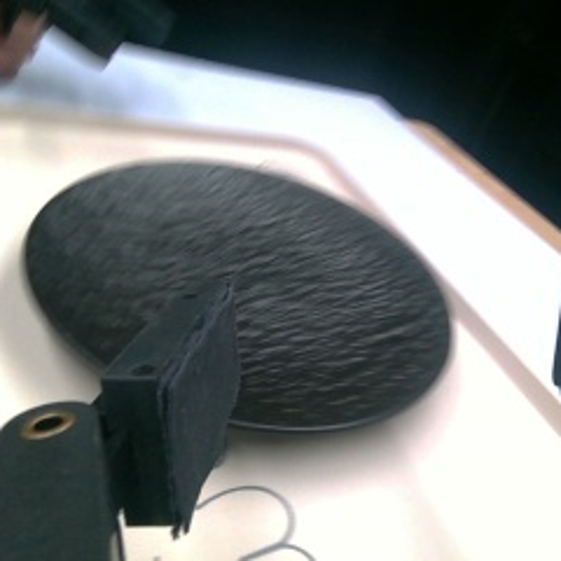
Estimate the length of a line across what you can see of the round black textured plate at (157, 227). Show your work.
True size ~ 20.3 cm
Opposite edges: (48, 205), (434, 378)
Apparent size = sqrt((434 - 48)**2 + (378 - 205)**2) = 423 px
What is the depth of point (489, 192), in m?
0.578
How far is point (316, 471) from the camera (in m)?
0.201
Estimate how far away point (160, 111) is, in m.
0.426
